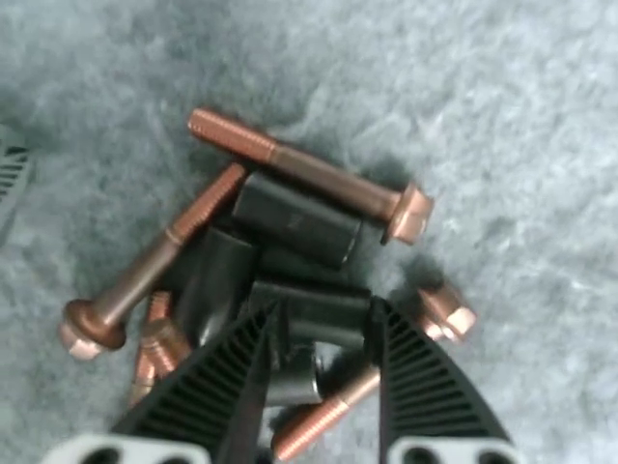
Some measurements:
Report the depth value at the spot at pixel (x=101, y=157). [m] 0.117 metres
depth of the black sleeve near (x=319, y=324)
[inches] 4.6 inches
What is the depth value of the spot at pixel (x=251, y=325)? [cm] 11.0 centimetres
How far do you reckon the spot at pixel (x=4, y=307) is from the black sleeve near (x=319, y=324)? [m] 0.092 metres
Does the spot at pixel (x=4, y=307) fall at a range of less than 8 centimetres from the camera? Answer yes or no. no
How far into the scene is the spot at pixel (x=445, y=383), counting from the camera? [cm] 9.2 centimetres
